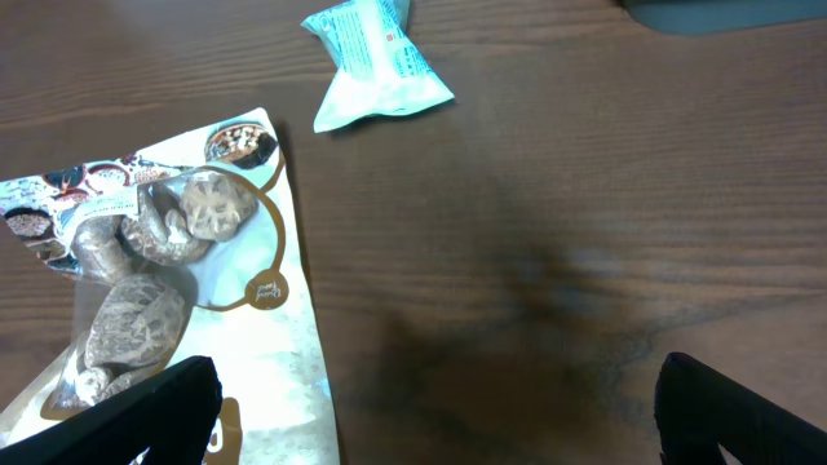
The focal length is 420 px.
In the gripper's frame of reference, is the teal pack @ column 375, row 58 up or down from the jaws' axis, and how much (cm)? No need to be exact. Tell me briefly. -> It's 6 centimeters up.
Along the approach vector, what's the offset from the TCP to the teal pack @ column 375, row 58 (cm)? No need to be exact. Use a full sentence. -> Depth-wise, along the approach, the teal pack @ column 375, row 58 lies in front of the fingers by 21 centimeters.
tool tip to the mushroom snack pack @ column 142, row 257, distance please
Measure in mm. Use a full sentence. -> The mushroom snack pack @ column 142, row 257 lies roughly 191 millimeters from the fingertips.
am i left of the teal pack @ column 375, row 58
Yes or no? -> no
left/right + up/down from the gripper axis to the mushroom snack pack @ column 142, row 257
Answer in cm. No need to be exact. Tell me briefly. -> Shift 14 centimeters to the left and 4 centimeters down.
